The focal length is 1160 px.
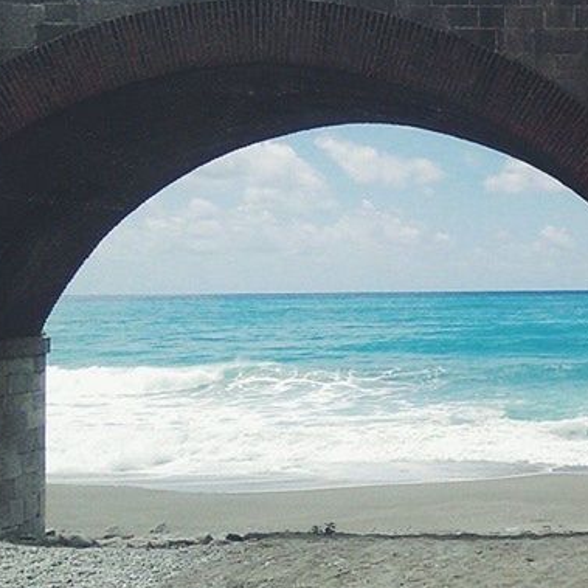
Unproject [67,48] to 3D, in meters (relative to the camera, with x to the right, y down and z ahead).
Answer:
(-1.79, -1.94, 9.21)

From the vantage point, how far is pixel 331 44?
9.13m

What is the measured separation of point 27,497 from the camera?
13.2 meters

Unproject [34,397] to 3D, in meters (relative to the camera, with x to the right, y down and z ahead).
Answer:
(-2.98, 1.19, 13.47)

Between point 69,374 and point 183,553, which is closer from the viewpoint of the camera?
point 183,553

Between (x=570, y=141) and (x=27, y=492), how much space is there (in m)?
7.51

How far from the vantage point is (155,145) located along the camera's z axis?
37.3ft

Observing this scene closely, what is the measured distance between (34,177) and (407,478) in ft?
33.1

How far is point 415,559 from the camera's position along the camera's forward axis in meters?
7.82

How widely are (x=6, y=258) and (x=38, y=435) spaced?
2691 millimetres

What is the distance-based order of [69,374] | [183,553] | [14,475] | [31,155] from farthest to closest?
[69,374]
[14,475]
[31,155]
[183,553]

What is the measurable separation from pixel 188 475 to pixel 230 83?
11.3 m

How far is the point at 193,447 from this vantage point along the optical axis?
22.9 meters

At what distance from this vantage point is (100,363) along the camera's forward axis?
50.0m

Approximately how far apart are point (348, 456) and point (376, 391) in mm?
12923

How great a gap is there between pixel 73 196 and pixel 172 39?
3.04m

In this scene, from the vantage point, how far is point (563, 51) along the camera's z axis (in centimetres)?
905

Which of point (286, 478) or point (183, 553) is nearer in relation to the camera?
point (183, 553)

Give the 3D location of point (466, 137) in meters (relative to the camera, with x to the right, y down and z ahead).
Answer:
(1.69, -1.54, 11.32)

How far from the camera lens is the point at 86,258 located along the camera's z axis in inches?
527

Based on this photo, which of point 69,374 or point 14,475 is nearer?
point 14,475

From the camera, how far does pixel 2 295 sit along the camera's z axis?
12173 millimetres

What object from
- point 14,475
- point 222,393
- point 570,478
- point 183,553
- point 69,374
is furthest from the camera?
point 69,374
